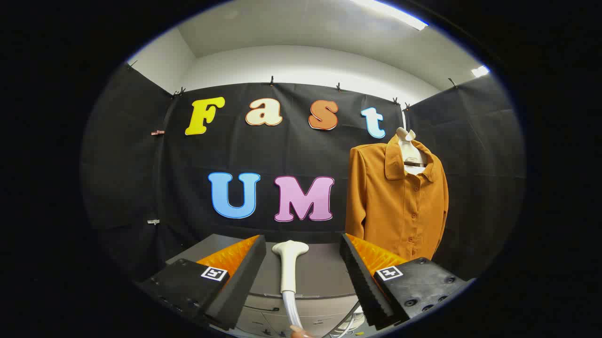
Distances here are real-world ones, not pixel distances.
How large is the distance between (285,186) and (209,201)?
19.62 inches

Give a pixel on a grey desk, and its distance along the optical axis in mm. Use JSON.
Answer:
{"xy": [320, 276], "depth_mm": 316}

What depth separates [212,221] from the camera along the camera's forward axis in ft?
2.639

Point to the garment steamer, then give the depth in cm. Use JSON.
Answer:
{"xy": [289, 265], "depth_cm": 33.2}

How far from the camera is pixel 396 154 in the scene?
0.394 meters

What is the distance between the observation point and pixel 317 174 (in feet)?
3.080

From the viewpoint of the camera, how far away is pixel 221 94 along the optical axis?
2.768ft

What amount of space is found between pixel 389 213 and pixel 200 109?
1.264 m

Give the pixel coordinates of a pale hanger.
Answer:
[408, 141]

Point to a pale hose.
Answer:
(292, 307)

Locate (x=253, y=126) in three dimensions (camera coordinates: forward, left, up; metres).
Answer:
(0.882, 0.317, 0.353)

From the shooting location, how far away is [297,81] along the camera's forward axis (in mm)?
969

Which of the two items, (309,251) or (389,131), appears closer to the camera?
(309,251)

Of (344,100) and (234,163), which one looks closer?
(234,163)

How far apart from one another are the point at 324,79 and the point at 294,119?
0.550 meters

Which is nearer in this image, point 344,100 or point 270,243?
point 270,243

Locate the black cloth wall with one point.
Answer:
[141,178]

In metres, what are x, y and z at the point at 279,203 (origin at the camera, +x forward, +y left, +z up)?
(0.880, 0.148, -0.190)

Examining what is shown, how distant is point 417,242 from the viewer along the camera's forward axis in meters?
0.369

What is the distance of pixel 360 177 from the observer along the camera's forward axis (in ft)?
1.329

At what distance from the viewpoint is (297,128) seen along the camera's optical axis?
93.6 cm

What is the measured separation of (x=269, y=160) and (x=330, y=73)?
1.014 meters
